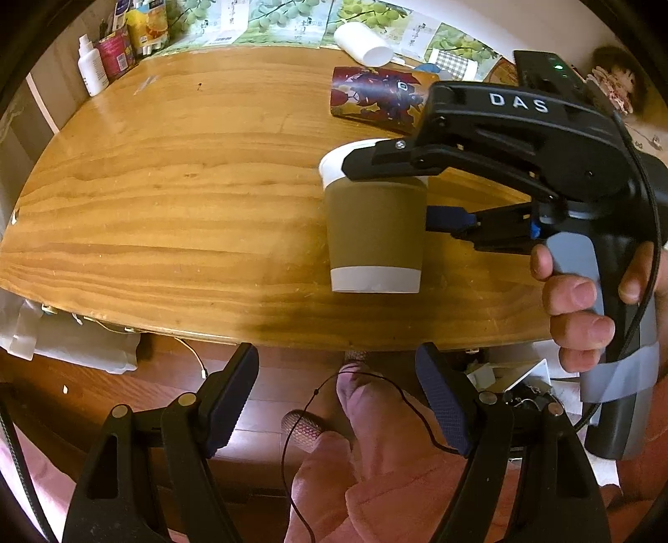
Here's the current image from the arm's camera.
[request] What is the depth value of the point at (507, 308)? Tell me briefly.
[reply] The distance from the camera to the point at (507, 308) is 0.205 meters.
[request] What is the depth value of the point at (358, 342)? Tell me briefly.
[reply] The distance from the camera to the point at (358, 342) is 0.169 meters.
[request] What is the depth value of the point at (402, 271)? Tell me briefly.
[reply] The distance from the camera to the point at (402, 271) is 0.127 meters.
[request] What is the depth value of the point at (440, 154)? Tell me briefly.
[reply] The distance from the camera to the point at (440, 154) is 0.087 meters.
